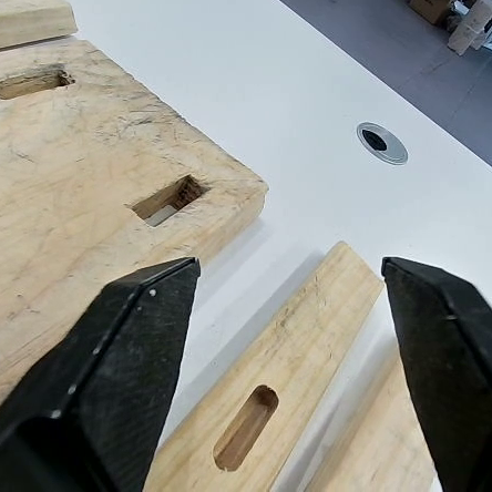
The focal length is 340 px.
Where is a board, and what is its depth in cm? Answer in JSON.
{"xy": [233, 444], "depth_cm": 11.4}
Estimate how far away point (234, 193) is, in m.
0.17
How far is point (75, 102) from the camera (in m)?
0.16
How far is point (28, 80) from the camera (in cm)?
16.1
